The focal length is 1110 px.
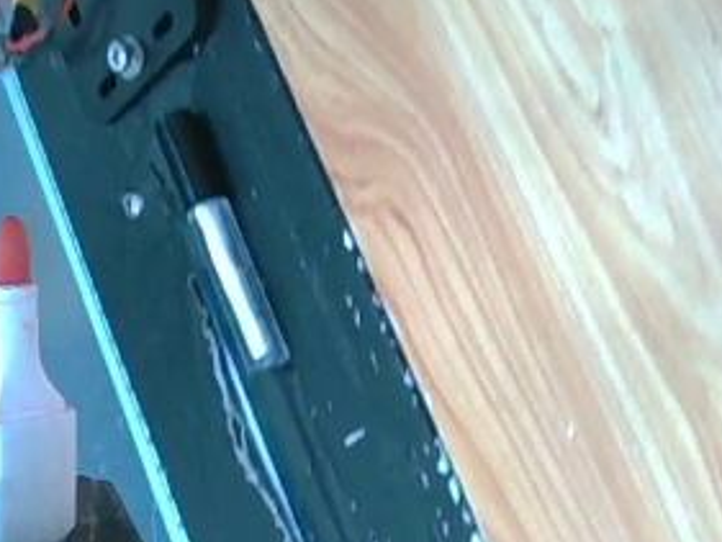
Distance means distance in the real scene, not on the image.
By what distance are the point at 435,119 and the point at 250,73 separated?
0.07 metres

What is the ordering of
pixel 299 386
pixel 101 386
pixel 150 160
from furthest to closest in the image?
pixel 101 386 → pixel 150 160 → pixel 299 386

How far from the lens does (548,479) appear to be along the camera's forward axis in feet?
1.00

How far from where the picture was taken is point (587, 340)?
0.966 ft

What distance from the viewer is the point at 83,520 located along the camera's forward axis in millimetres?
114

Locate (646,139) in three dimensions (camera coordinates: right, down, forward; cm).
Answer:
(6.3, -2.9, 28.1)

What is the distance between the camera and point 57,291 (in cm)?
43.3

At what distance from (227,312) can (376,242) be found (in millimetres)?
61

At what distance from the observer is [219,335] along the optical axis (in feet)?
1.22

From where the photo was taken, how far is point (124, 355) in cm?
40.8

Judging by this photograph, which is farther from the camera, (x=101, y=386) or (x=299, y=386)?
(x=101, y=386)

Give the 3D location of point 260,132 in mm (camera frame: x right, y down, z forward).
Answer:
(-33, -44, 358)

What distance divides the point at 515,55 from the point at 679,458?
0.349ft

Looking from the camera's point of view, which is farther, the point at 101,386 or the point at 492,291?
the point at 101,386

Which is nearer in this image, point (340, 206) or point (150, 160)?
point (340, 206)

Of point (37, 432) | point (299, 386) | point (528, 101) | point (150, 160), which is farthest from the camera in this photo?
point (150, 160)

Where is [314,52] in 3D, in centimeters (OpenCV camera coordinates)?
(-1.5, -6.5, 34.2)

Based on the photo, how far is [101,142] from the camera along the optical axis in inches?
15.95

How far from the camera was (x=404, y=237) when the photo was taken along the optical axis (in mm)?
327

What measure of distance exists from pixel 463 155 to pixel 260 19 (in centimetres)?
8.5

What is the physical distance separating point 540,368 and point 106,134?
0.607ft

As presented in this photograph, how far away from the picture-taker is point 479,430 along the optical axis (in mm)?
317

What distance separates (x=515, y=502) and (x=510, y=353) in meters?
0.04
